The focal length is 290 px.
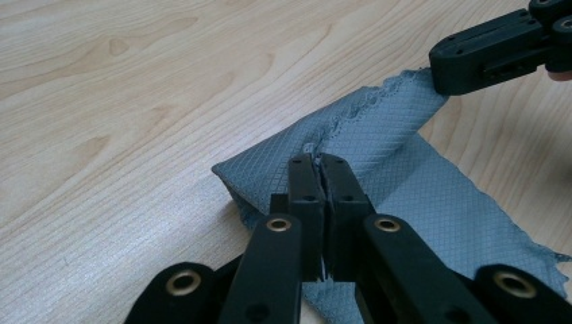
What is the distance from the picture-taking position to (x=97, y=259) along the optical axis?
0.406 ft

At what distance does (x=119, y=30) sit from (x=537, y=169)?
11.54 inches

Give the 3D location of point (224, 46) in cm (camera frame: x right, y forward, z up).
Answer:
(-4.1, 19.9, 7.8)

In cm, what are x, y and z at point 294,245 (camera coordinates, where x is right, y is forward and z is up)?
(0.2, 6.4, -1.8)

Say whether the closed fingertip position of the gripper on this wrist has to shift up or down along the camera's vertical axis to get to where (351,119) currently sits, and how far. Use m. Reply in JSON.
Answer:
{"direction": "up", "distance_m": 0.023}

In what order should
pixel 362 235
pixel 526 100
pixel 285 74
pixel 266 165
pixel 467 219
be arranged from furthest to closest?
pixel 526 100 → pixel 285 74 → pixel 467 219 → pixel 266 165 → pixel 362 235

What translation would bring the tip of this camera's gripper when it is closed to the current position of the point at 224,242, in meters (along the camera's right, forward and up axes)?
(-0.039, 0.024, -0.031)

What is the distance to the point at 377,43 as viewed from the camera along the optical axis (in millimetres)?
230

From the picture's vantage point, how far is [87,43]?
0.590 feet

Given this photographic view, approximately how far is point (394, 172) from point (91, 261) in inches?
6.12

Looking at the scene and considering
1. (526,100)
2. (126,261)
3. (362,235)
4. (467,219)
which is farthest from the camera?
(526,100)

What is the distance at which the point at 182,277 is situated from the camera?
6.0 centimetres

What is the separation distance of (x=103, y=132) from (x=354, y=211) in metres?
0.140

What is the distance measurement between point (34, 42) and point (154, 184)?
12.2cm

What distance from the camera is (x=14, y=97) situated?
6.04 inches

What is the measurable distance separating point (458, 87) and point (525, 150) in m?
0.116

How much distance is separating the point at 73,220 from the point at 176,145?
0.188 feet

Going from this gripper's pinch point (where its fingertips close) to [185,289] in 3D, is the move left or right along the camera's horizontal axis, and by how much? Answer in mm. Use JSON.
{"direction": "left", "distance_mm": 30}

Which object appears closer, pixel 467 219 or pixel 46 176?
pixel 46 176

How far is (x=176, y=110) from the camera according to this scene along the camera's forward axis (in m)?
0.167

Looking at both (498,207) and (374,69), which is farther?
(374,69)

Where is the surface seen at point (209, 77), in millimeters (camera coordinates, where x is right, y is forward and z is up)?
(-47, 183, 53)

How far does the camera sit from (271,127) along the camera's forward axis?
0.567 feet

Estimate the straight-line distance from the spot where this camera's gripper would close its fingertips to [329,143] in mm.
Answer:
17

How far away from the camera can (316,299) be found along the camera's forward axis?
4.41 inches

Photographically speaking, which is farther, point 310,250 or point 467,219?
point 467,219

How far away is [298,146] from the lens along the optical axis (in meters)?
0.104
